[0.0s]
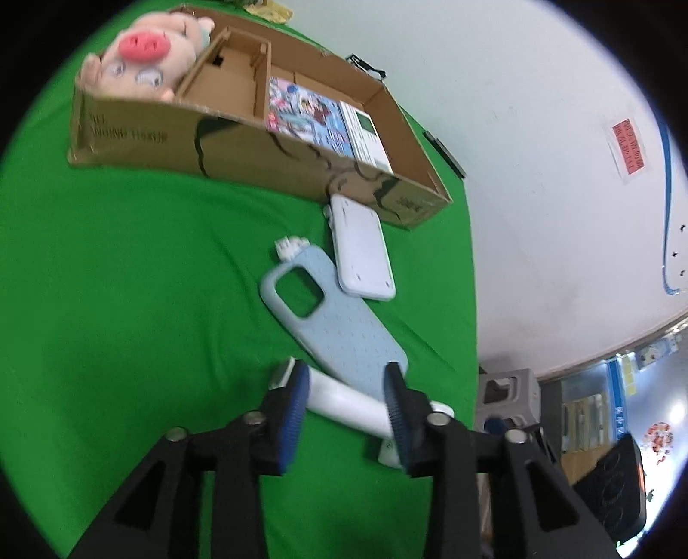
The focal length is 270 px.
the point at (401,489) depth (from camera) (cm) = 20.2
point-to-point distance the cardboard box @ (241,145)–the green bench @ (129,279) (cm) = 13.0
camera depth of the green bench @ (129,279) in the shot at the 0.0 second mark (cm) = 13.4
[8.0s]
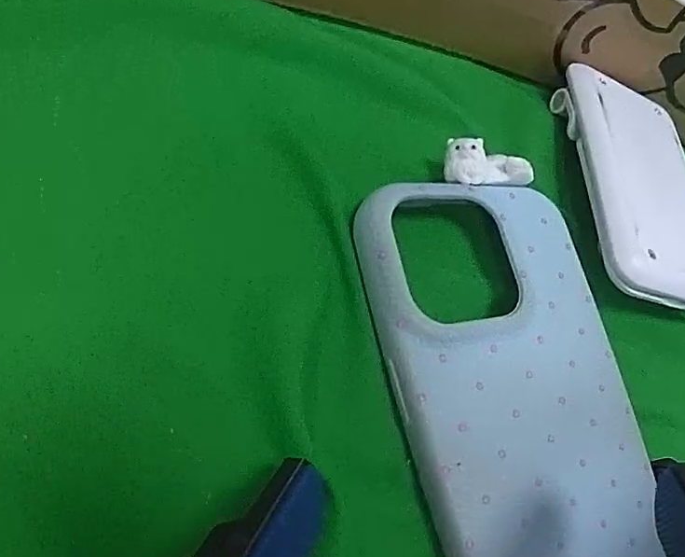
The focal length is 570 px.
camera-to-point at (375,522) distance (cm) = 12.8
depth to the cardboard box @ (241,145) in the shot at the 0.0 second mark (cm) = 17.3
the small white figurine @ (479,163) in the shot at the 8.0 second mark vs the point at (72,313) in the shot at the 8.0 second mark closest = point at (72,313) in the shot at the 8.0 second mark
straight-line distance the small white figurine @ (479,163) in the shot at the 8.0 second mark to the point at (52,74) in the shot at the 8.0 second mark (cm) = 13.7
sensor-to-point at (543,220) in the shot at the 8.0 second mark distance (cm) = 17.8
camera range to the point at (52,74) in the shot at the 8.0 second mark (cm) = 15.0
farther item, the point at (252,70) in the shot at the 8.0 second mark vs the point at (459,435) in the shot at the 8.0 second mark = point at (252,70) in the shot at the 8.0 second mark
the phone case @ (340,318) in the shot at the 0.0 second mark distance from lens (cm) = 22.0
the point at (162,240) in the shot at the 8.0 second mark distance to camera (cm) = 14.2
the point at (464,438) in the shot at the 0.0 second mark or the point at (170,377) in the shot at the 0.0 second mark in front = point at (464,438) in the shot at the 0.0 second mark
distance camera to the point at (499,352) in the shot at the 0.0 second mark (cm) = 167.1
